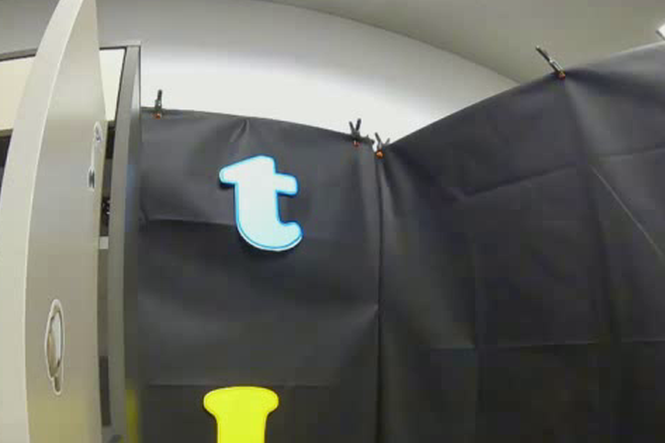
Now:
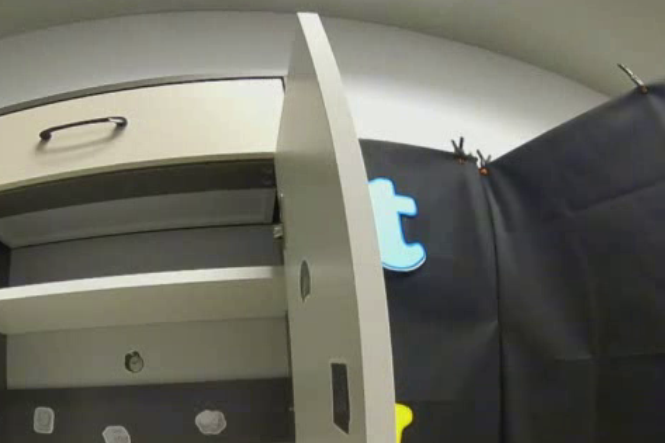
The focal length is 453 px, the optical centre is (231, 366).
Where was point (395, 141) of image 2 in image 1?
[288, 120]
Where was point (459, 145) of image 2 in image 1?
[355, 127]
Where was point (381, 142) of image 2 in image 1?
[272, 121]
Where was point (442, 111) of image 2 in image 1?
[350, 94]
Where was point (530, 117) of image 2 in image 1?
[439, 102]
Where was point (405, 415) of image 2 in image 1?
[269, 399]
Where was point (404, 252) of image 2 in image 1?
[277, 231]
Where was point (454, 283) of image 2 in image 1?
[333, 265]
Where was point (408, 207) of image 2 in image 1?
[288, 186]
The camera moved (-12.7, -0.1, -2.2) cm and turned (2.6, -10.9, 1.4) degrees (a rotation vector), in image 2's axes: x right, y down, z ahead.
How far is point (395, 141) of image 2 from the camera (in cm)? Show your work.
Same point in image 1: (288, 120)
Lens distortion: too large to triangulate
Depth ≈ 110.2 cm
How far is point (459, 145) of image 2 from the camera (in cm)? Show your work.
Same point in image 1: (355, 127)
Lens distortion: too large to triangulate
Depth ≈ 109.0 cm
